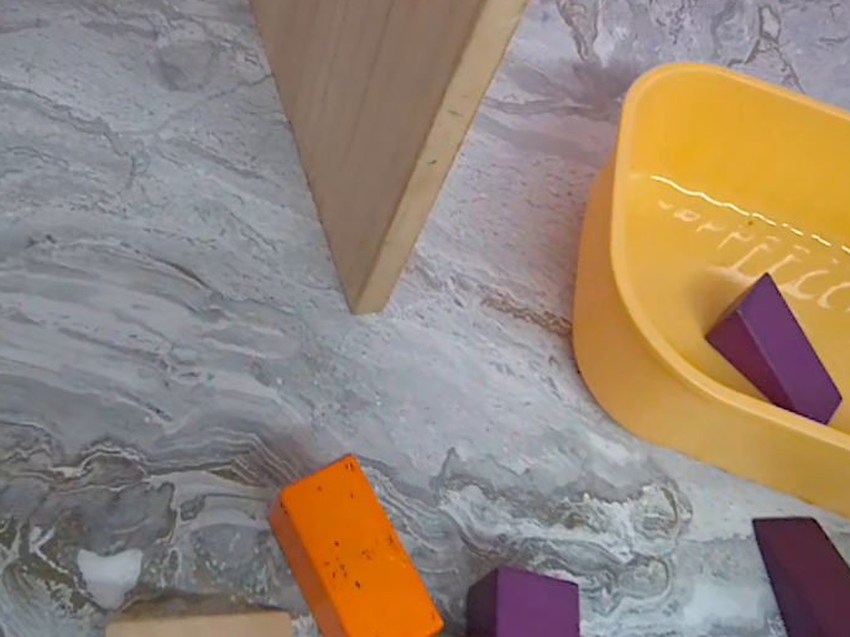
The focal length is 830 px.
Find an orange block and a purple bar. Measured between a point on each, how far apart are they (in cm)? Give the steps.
Orange block: pixel (369, 599), depth ~ 26.2 cm
Purple bar: pixel (526, 609), depth ~ 27.1 cm
Offset in the image plane ~ 5.2 cm
Depth offset = 27.1 - 26.2 = 0.9 cm
Straight-line distance = sqrt(offset in the image plane**2 + depth offset**2) = sqrt(5.2**2 + 0.9**2) = 5.3 cm
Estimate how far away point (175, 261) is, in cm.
34.6
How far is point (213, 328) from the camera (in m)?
0.33
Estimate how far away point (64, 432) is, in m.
0.30
